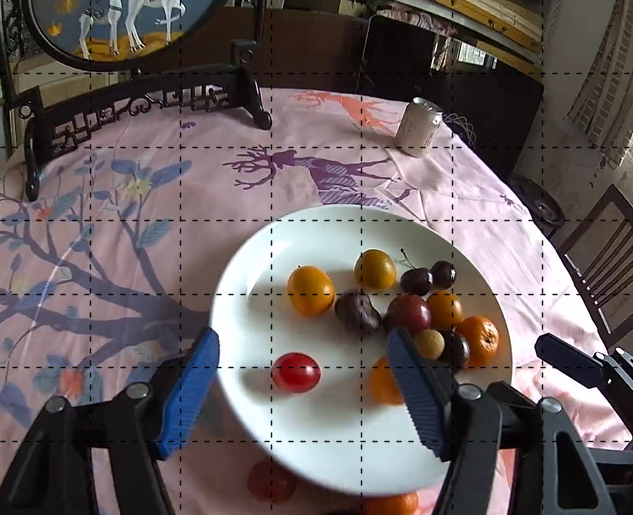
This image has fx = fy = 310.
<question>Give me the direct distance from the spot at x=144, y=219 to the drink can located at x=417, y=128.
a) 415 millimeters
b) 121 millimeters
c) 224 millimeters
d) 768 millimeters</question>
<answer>a</answer>
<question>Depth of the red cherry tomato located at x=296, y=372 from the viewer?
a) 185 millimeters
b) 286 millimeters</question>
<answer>a</answer>
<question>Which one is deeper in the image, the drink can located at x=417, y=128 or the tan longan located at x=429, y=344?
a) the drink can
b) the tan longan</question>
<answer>a</answer>
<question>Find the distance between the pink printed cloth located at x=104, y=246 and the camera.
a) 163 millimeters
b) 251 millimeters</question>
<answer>b</answer>
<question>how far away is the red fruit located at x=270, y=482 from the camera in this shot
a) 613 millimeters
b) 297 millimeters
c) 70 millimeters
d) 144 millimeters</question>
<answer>d</answer>
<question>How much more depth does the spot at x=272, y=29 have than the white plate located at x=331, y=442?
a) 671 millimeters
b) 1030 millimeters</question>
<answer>a</answer>
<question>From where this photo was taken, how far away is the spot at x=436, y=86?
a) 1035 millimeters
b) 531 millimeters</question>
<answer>a</answer>
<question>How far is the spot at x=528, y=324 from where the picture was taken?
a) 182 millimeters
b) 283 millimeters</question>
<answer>b</answer>
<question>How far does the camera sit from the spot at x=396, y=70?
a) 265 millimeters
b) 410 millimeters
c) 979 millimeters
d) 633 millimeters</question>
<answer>c</answer>
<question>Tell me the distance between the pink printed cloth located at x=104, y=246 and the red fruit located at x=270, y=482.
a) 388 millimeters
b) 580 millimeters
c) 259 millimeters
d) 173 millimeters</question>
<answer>c</answer>
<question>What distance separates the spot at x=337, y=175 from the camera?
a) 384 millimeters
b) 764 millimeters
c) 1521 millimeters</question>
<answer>a</answer>
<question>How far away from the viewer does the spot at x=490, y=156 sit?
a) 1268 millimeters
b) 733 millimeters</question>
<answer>a</answer>
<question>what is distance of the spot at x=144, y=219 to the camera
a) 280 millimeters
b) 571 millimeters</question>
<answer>a</answer>
